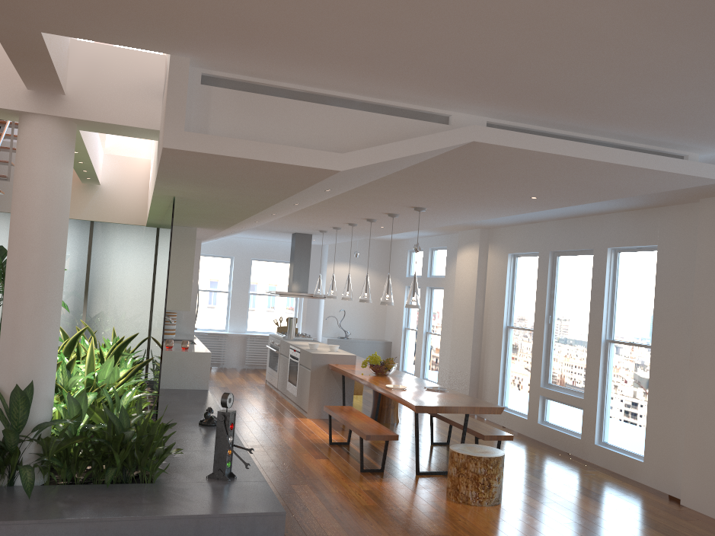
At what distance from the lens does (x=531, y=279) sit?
8897 mm

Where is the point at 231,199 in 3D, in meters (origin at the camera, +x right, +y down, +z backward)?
(-0.93, -0.50, -5.01)

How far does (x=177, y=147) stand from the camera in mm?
3199

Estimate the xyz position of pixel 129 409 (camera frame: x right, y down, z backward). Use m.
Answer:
(-1.64, 1.01, -4.84)

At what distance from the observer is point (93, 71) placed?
4.13 meters

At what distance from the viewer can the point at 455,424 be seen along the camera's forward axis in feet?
22.9

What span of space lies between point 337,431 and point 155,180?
451cm

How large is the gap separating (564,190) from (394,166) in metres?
1.60

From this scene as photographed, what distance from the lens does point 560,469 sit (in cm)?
686

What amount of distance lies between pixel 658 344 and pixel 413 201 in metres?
2.76

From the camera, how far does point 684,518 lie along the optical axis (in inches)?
216

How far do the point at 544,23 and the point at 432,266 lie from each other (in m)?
9.32

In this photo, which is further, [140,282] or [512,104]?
[140,282]

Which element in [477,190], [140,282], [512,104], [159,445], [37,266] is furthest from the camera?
[140,282]

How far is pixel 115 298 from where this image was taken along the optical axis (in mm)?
8282

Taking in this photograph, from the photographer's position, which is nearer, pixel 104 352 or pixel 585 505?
pixel 585 505

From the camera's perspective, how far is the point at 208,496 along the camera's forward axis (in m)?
4.04

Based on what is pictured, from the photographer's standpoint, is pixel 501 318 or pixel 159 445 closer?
pixel 159 445

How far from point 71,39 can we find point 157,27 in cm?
157

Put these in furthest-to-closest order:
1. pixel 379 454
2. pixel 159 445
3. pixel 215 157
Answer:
1. pixel 379 454
2. pixel 159 445
3. pixel 215 157

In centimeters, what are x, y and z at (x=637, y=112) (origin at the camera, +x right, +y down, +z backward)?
(147, -82, -354)

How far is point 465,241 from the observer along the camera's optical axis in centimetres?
1024

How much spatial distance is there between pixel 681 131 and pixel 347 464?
13.7 ft
